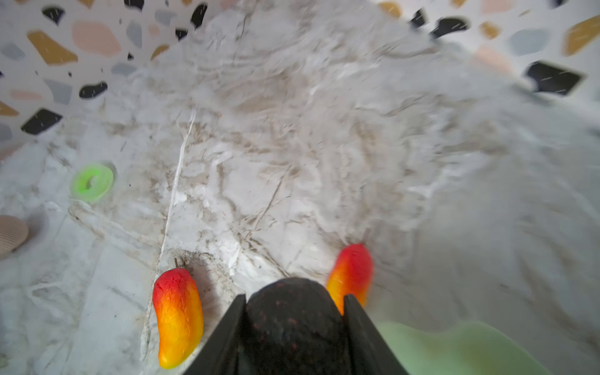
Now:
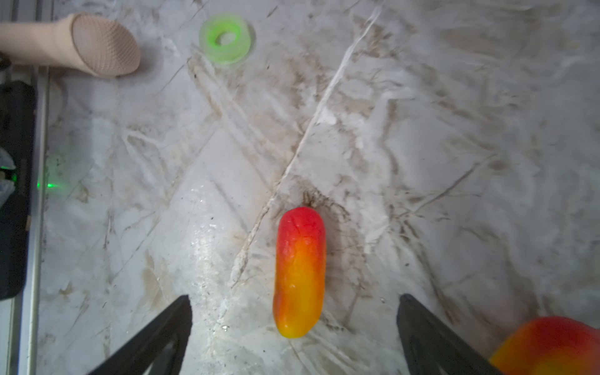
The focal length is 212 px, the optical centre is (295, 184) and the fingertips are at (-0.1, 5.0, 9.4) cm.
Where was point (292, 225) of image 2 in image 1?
[158, 288]
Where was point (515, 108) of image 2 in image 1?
[293, 132]
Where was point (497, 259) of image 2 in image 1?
[312, 230]
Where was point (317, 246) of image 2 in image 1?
[178, 292]
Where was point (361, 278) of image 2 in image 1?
[233, 294]
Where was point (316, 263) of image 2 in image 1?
[179, 305]
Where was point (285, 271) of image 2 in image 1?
[159, 322]
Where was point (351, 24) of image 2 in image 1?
[179, 129]
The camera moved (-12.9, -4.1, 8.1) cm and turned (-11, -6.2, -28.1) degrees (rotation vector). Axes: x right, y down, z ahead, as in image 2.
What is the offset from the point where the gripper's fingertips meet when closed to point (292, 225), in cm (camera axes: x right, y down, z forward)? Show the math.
In image 1: (158, 288)
Lens distortion: small
Corrected for the turn = (158, 288) rotated by (11, 6.2, 28.1) degrees = (173, 176)
Parallax in x = 173 - 292 = -119 px
Pixels from centre = 173 - 295 = -122 px
Depth = (focal length · move right - pixels from centre · move ahead) / parallax = (212 · (-12.9) - (-122) · 8.1) / (-119) = (-2734.8 - (-988.2)) / (-119) = -1746.6 / (-119) = 14.7 cm
Right of the camera = (x - centre x) · depth / focal length = (292 - 295) · 14.7 / 212 = -0.2 cm
Down from the camera = (y - centre y) · depth / focal length = (225 - 184) · 14.7 / 212 = 2.8 cm
From the fingertips = (right, down, depth) - fingertips = (-0.2, 2.8, 14.7) - (-0.1, 5.0, 9.4) = (-0.1, -2.2, 5.3) cm
Would the fingertips close on that exact spot? no
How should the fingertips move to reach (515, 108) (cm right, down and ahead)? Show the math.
In image 1: (293, 132)
Lens distortion: small
Corrected for the turn = (293, 132) rotated by (11, 6.2, 28.1) degrees = (353, 98)
Parallax in x = 353 - 515 = -162 px
Pixels from centre = 353 - 295 = 58 px
Depth = (focal length · move right - pixels from centre · move ahead) / parallax = (212 · (-12.9) - 58 · 8.1) / (-162) = (-2734.8 - 469.8) / (-162) = -3204.6 / (-162) = 19.8 cm
Right of the camera ≈ 20.7 cm
Down from the camera ≈ -6.6 cm
From the fingertips = (right, down, depth) - fingertips = (20.7, -6.6, 19.8) - (-0.1, 5.0, 9.4) = (20.8, -11.6, 10.4) cm
Would the fingertips close on that exact spot? no
